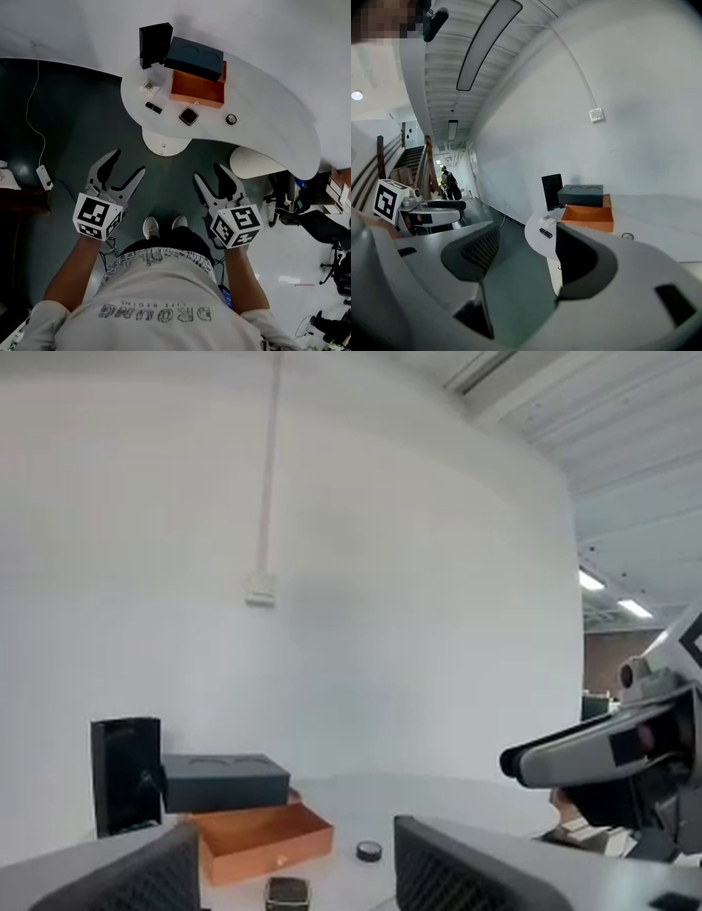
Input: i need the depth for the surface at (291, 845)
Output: ~45.7 cm
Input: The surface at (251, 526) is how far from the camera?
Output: ~92.1 cm
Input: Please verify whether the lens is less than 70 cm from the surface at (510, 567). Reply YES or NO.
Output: NO
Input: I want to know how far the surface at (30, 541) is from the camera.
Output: ~60.8 cm
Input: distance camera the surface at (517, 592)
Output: ~149.9 cm
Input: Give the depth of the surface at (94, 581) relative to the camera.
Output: ~69.0 cm
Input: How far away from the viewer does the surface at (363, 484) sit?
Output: ~113.4 cm
